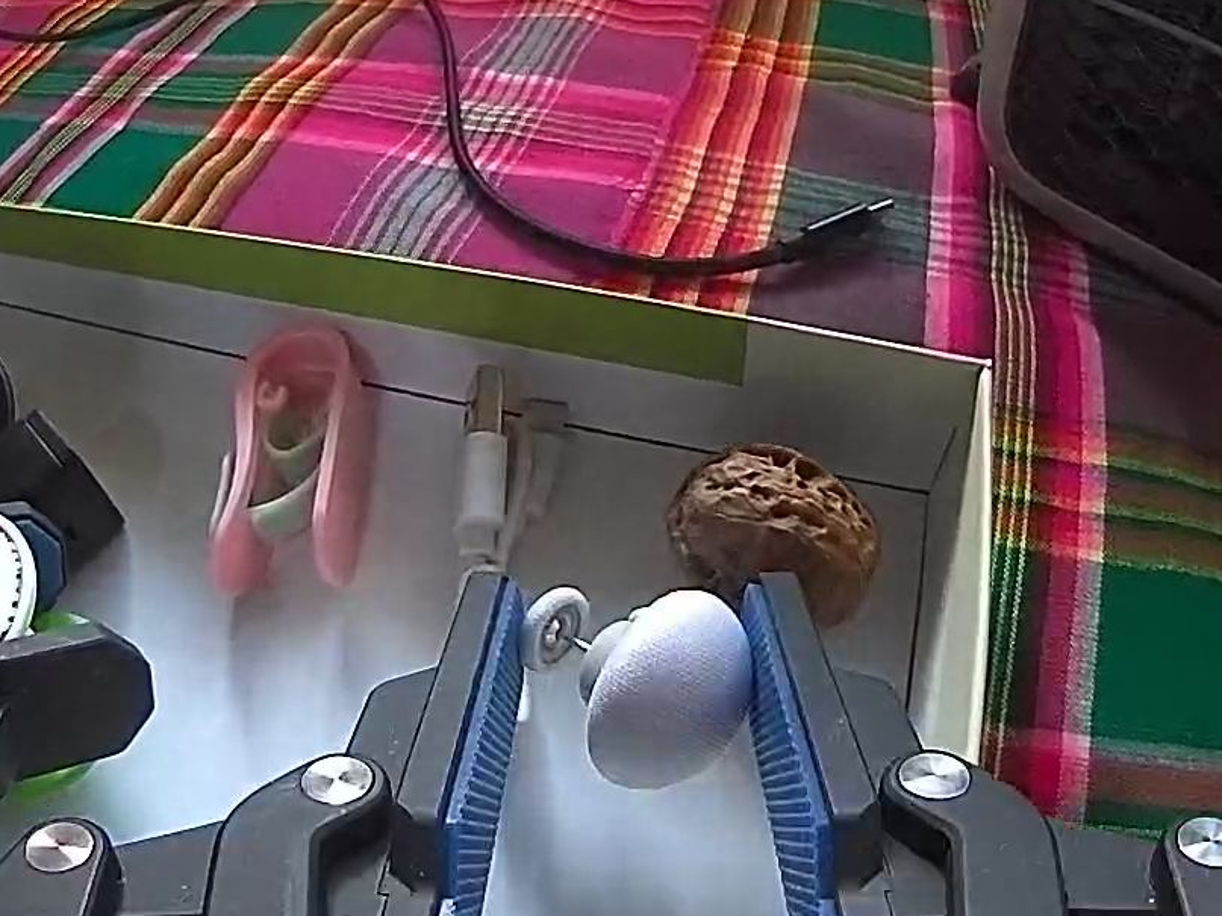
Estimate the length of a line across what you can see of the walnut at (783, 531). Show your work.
Physical span ~ 3.2 cm
Edge pixels: (673, 495), (879, 562)
Span in pixels = sqrt((879 - 673)**2 + (562 - 495)**2) = 217 px
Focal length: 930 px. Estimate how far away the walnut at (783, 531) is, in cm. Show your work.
Distance = focal length * physical span / span in pixels = 930 * 3.2 / 217 = 13.7 cm
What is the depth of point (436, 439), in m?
0.166
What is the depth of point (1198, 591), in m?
0.143
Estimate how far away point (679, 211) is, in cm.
21.0
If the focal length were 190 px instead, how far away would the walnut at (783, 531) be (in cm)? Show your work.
Distance = focal length * physical span / span in pixels = 190 * 3.2 / 217 = 2.8 cm
